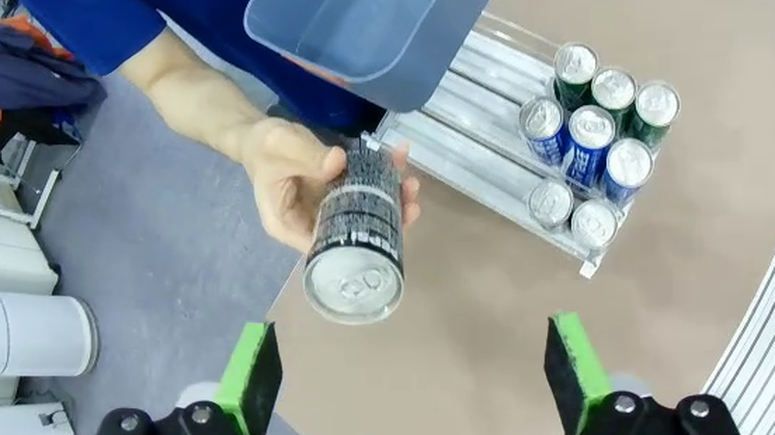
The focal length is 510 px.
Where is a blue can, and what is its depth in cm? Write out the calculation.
Location: (590, 131)
Edge pixels: (568, 143), (607, 151)
Span in pixels = √((607 − 568)² + (151 − 143)²) = 40 px
Actual span ≈ 4.4 cm
Depth = focal length × actual span ÷ span in pixels = 510 × 4.4 ÷ 40 = 56.1 cm
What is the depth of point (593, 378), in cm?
11.0
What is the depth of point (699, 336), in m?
0.567
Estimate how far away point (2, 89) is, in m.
1.631
